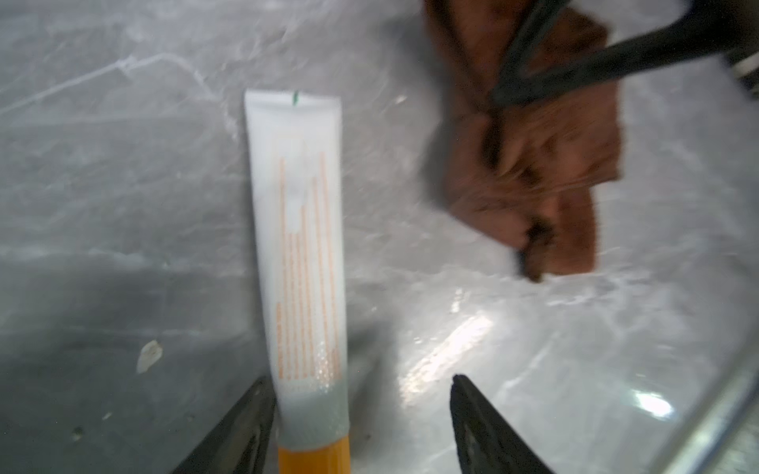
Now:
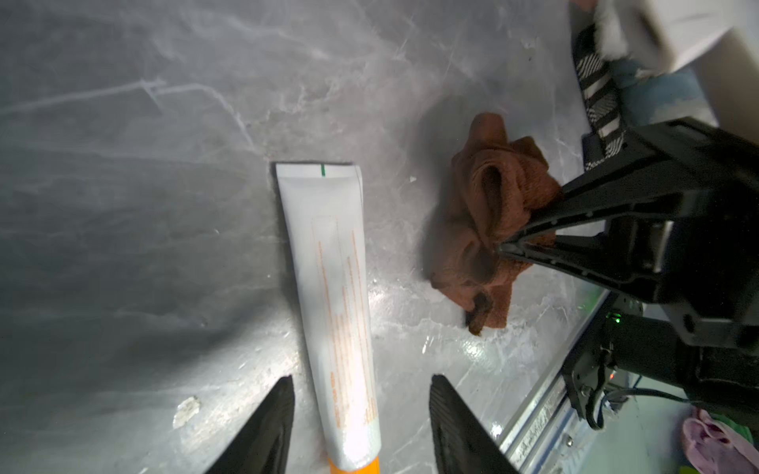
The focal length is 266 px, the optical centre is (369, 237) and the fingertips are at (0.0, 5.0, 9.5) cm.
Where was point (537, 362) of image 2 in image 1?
[705, 344]
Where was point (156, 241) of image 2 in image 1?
[126, 186]
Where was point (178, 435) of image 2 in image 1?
[141, 381]
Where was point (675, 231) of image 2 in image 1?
out of view
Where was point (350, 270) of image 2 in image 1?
[314, 189]
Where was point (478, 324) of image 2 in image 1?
[535, 263]
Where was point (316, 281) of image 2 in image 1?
[272, 198]
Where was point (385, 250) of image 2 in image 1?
[373, 181]
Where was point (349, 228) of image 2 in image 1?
[319, 149]
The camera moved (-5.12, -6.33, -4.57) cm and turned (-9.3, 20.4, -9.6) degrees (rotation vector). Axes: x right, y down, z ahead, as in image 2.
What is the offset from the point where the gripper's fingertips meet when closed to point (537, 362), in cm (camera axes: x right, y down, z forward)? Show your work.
Same point in image 1: (705, 344)
Lens distortion: small, but non-square pixels can throw off triangulation
Depth ~ 26.9 cm
Right of the camera ~ 17.1 cm
Down from the camera ~ 11.9 cm
Offset = (right, down, depth) - fingertips = (17.1, 11.9, 26.9) - (0.0, 5.0, 9.5) = (17.1, 6.9, 17.4) cm
Between the fingers? no
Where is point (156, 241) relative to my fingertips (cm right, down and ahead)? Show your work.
Same point in image 1: (126, 186)
Lens distortion: small
Without the rotation = (126, 186) rotated by (9.3, -20.4, 9.6) degrees = (-161, 6)
Parallax in x = -161 - 156 = -317 px
Pixels from centre = -161 - 369 = -530 px
Depth = (focal length * move right - pixels from centre * move ahead) / parallax = (266 * (-5.12) - (-530) * (-4.57)) / (-317) = (-1361.92 - 2422.1) / (-317) = -3784.02 / (-317) = 11.9 cm
Right of the camera = (x - centre x) * depth / focal length = (156 - 369) * 11.9 / 266 = -9.5 cm
Down from the camera = (y - centre y) * depth / focal length = (241 - 237) * 11.9 / 266 = 0.2 cm
Offset = (right, down, depth) - fingertips = (-9.5, 0.2, 11.9) - (0.0, 5.0, 9.5) = (-9.5, -4.8, 2.4) cm
Between the fingers? no
